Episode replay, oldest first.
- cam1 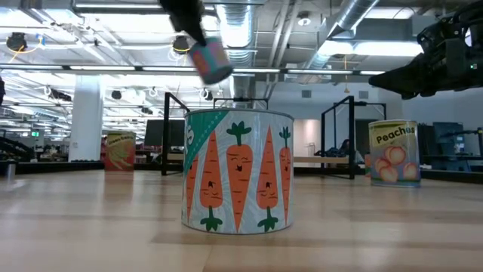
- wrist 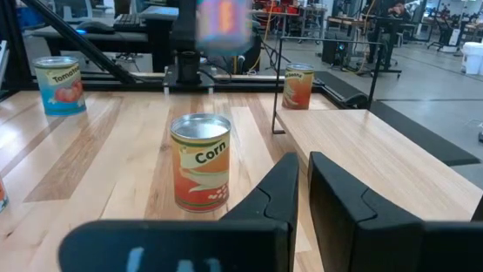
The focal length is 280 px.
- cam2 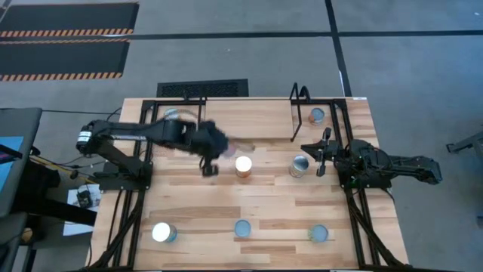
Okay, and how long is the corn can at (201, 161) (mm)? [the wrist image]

113

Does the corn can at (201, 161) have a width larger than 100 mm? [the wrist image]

No.

